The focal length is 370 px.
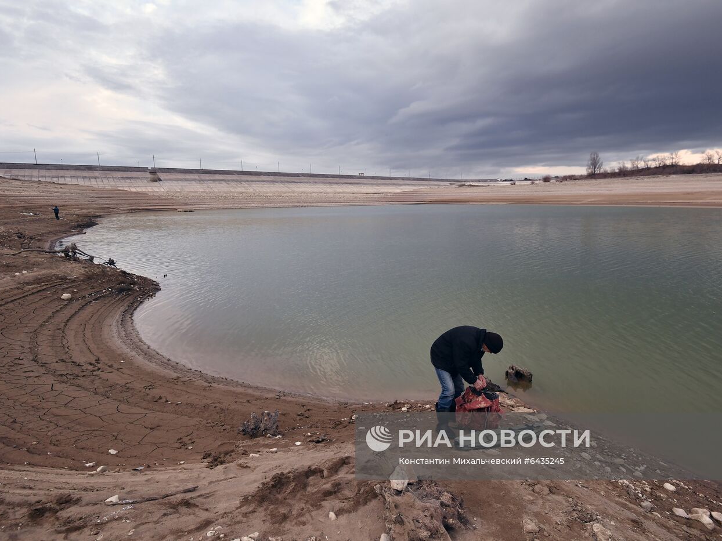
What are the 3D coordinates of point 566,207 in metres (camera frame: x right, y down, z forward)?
(30.55, -9.31, 55.84)

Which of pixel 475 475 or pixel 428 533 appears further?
pixel 475 475

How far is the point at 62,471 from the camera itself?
4.58 meters

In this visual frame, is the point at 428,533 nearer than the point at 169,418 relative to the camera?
Yes

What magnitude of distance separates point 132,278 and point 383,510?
16363 millimetres

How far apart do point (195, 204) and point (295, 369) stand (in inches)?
2577

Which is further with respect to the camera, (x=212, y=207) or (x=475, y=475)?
(x=212, y=207)

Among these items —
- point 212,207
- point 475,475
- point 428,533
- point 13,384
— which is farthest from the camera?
point 212,207

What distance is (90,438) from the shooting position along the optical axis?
5487mm

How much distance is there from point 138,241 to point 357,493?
30.8 metres

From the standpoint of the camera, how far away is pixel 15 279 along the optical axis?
1304 cm

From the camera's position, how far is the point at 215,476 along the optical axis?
4.59 m

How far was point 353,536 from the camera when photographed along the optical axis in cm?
358

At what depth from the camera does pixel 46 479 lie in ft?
14.2

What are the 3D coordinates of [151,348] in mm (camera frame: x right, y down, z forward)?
(-5738, 2127, 10089)

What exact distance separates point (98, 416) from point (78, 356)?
3487 millimetres

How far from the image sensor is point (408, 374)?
8.78 m

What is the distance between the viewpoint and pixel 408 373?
883 cm

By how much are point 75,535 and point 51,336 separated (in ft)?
27.1

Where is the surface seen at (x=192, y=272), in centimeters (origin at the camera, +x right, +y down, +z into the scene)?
(-862, 12, 1896)

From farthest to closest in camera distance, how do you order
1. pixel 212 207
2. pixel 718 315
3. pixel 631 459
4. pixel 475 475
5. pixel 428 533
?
pixel 212 207, pixel 718 315, pixel 631 459, pixel 475 475, pixel 428 533

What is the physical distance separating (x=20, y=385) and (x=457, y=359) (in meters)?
8.00

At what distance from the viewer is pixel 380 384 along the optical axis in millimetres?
8383
